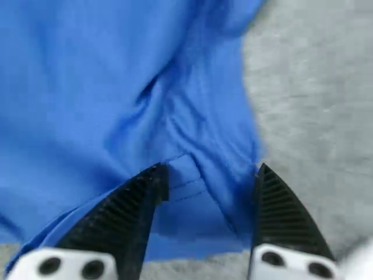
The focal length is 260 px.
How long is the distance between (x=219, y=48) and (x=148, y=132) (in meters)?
0.05

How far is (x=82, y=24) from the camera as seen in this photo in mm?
115

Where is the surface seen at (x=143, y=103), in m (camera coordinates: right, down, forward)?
(-0.019, -0.015, 0.126)

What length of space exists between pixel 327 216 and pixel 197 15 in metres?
0.14

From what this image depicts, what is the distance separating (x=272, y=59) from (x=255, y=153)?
4.6 cm

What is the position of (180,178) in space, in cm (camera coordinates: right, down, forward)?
(-0.1, 2.2, 13.7)

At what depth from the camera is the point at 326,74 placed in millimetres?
131

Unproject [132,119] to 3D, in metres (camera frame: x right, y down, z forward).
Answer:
(-0.024, -0.008, 0.128)

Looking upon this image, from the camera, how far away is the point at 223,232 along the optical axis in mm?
145

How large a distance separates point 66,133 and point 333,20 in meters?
0.14

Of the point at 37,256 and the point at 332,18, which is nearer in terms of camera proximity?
the point at 37,256

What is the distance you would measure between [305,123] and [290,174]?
0.03 meters

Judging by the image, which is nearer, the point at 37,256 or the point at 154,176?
the point at 37,256

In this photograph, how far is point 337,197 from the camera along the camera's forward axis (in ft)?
0.51

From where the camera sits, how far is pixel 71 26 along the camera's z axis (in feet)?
0.38

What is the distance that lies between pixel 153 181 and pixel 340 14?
0.12 meters

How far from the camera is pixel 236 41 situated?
12.4cm

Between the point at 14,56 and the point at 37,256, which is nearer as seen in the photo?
the point at 37,256

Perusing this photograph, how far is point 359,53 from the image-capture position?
12.8 centimetres

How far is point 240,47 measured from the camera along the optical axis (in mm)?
125

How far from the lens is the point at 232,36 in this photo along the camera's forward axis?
0.403 feet
